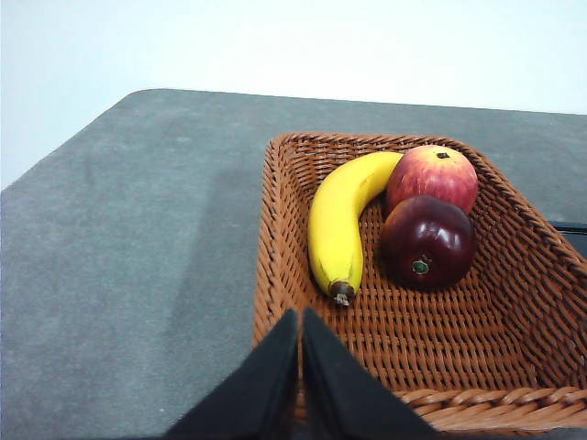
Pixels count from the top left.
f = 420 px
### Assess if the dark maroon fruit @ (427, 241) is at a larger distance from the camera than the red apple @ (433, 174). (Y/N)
N

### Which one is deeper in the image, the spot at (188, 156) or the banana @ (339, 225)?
The spot at (188, 156)

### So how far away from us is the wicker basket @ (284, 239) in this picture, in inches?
Roughly 10.5 inches

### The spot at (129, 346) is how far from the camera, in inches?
Roughly 9.9 inches

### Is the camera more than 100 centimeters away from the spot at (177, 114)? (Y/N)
N

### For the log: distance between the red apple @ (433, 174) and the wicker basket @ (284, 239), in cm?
Roughly 12.9 centimeters

